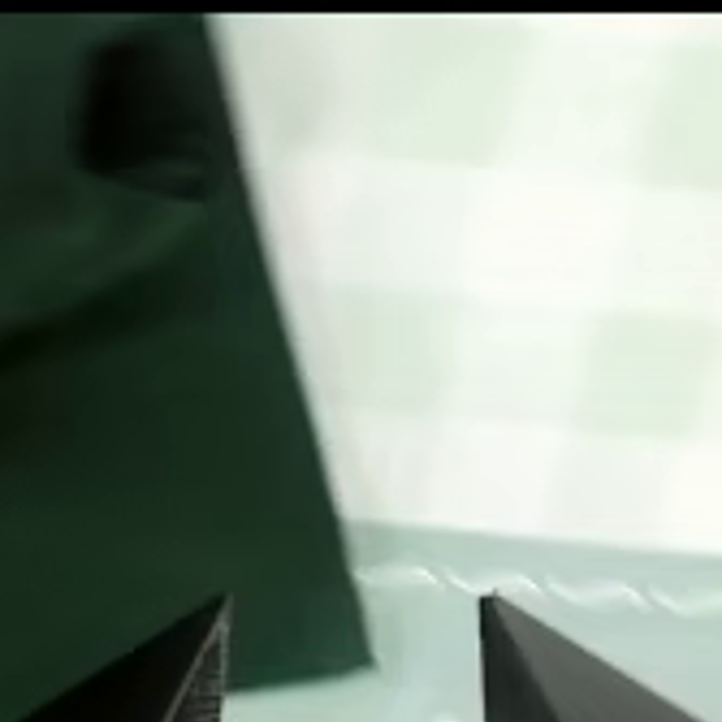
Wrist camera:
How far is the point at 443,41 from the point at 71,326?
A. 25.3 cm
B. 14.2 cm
B
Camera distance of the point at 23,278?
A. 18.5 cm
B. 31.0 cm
B
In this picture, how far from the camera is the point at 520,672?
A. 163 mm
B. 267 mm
A
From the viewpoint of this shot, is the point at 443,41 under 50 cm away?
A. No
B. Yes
B
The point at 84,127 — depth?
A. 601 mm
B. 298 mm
B
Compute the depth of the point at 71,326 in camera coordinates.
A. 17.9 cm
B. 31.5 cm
B
